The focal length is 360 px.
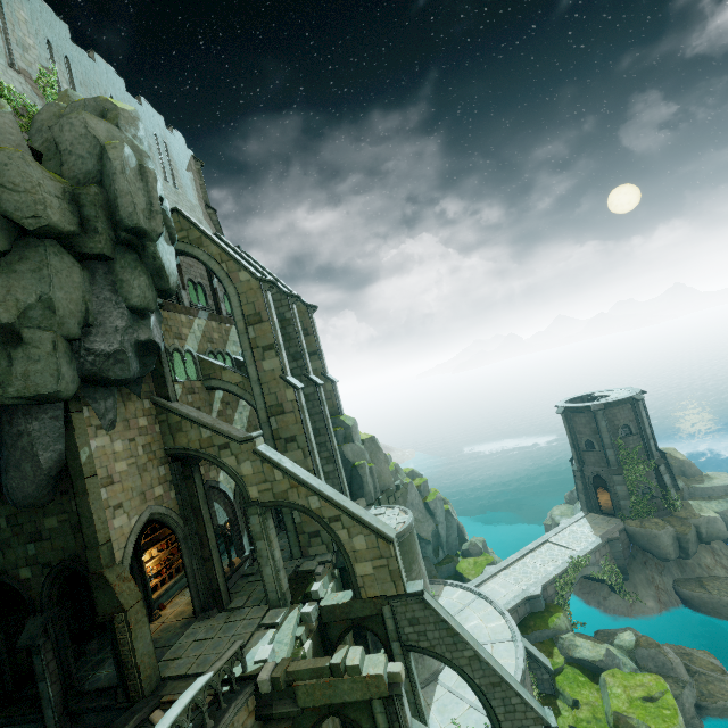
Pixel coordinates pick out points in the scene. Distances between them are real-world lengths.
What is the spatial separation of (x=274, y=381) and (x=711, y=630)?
113 ft

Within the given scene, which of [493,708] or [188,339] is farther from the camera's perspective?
[188,339]

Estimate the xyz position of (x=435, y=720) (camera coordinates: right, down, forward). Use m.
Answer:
(3.44, 17.25, 17.61)

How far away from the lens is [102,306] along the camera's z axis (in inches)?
550

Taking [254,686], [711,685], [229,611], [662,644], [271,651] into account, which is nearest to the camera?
[254,686]

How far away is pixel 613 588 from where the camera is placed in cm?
2819

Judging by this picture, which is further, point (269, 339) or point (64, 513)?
point (269, 339)

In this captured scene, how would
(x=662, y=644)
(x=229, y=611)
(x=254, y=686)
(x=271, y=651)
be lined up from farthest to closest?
1. (x=662, y=644)
2. (x=229, y=611)
3. (x=271, y=651)
4. (x=254, y=686)

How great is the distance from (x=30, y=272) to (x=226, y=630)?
15434 mm

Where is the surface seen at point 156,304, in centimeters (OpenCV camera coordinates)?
(-929, -267, 1628)

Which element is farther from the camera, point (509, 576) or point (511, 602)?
point (509, 576)

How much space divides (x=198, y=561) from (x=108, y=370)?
31.5 ft

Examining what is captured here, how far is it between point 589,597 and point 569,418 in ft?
47.6

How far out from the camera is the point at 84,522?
13023 mm

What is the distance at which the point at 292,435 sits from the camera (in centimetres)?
2047

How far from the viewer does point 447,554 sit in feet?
105

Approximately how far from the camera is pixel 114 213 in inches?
550

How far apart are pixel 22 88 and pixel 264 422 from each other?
61.5ft

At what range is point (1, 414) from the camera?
1218 centimetres

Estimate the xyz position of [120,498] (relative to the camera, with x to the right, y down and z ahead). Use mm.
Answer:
(-9473, 5234, 14133)

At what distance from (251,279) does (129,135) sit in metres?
8.10

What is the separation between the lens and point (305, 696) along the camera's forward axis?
1162 cm

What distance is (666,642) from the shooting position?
25156 millimetres
